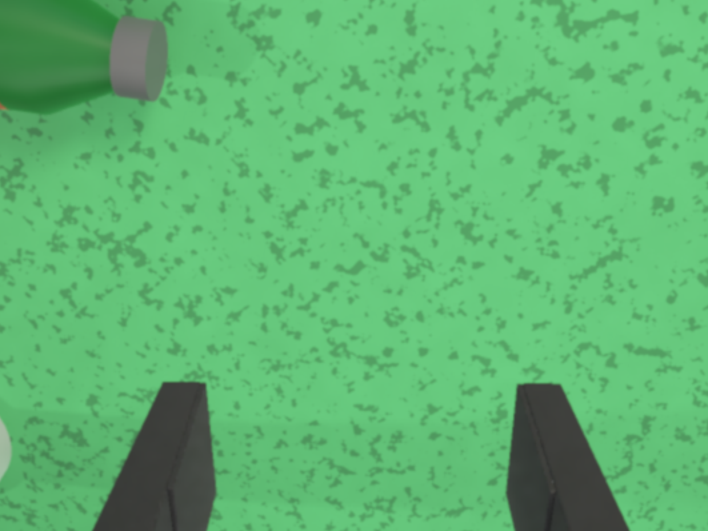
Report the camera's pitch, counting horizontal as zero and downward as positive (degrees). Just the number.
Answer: 60
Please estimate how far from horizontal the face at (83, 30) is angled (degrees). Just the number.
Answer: 49
